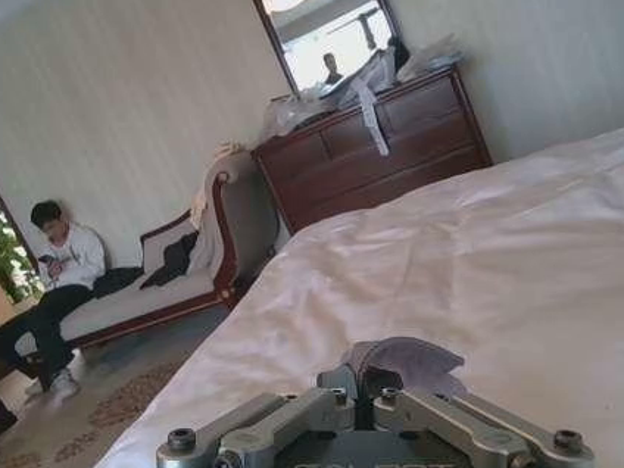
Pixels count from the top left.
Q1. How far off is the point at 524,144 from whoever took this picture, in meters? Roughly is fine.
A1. 3.30 m

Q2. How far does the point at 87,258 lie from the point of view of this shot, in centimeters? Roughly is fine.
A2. 408 cm

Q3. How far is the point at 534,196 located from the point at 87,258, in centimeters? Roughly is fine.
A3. 361 cm

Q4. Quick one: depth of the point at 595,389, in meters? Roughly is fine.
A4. 0.49 m

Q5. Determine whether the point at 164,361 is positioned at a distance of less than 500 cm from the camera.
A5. yes

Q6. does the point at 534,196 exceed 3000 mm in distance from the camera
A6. no

